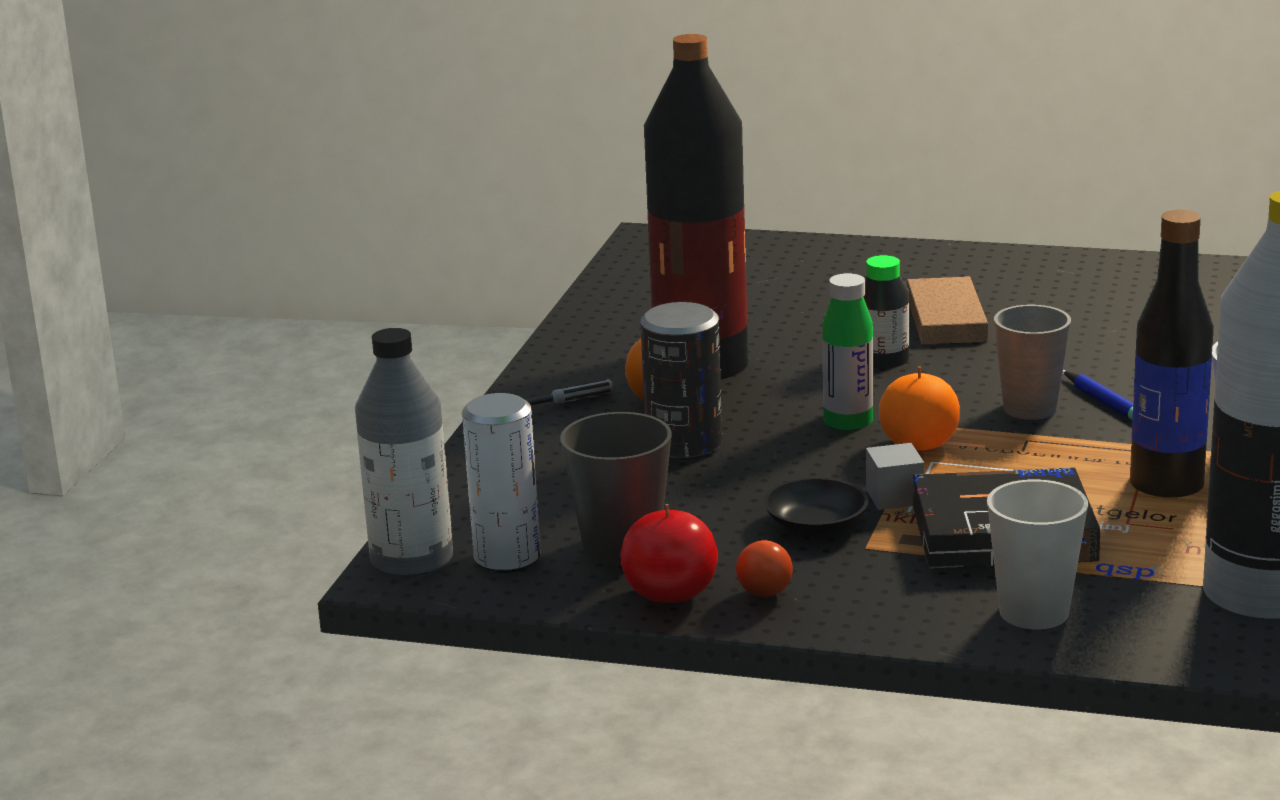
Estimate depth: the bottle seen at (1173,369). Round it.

1.9 metres

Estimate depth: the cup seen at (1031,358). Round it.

2.0 metres

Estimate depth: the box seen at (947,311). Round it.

2.3 metres

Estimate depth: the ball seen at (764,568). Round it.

1.8 metres

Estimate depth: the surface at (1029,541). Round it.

1.7 metres

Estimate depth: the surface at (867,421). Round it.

2.1 metres

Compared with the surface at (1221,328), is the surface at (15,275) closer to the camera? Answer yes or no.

no

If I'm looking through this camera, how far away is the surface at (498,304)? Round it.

4.6 metres

